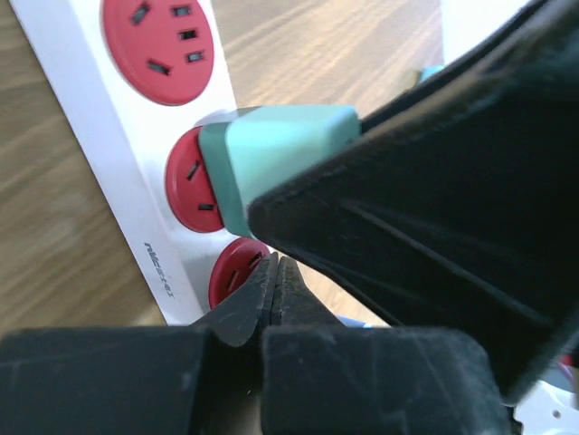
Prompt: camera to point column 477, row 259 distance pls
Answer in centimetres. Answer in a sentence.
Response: The camera sees point column 477, row 259 at a depth of 7.1 centimetres.

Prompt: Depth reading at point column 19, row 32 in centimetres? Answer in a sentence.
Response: Seen from the camera, point column 19, row 32 lies at a depth of 10.0 centimetres.

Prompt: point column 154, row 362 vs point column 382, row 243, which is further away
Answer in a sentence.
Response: When point column 154, row 362 and point column 382, row 243 are compared by camera distance, the farther is point column 382, row 243.

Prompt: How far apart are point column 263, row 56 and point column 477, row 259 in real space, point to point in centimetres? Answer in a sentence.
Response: The vector from point column 263, row 56 to point column 477, row 259 has a length of 15.3 centimetres.

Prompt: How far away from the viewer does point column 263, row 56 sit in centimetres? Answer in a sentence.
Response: Judging by eye, point column 263, row 56 is 18.1 centimetres from the camera.

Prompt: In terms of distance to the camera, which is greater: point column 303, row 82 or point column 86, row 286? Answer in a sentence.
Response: Of point column 303, row 82 and point column 86, row 286, the more distant from the viewpoint is point column 303, row 82.

